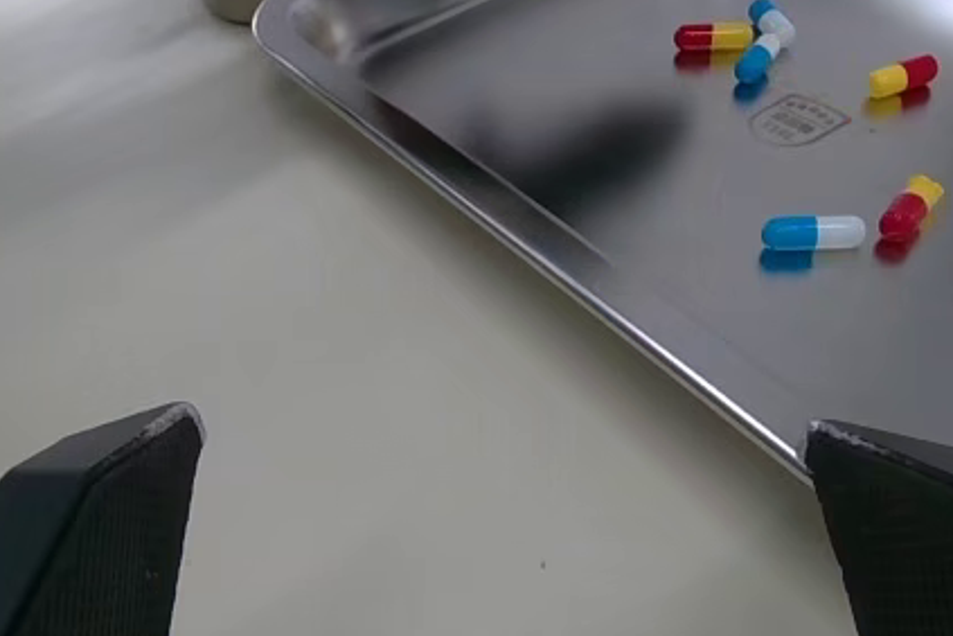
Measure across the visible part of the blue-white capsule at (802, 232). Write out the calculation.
Real span ≈ 2.3 cm
Opposite edges: (762, 232), (866, 232)
Span in the image = 866 - 762 = 104 px
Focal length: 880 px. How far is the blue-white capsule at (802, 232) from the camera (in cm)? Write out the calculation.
Distance from the camera = focal length × real span / span in the image = 880 × 2.3 / 104 = 19.5 cm
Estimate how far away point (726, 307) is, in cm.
19.1
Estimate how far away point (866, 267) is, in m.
0.193
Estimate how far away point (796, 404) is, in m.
0.149
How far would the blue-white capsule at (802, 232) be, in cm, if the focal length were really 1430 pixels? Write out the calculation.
Distance from the camera = focal length × real span / span in the image = 1430 × 2.3 / 104 = 31.6 cm
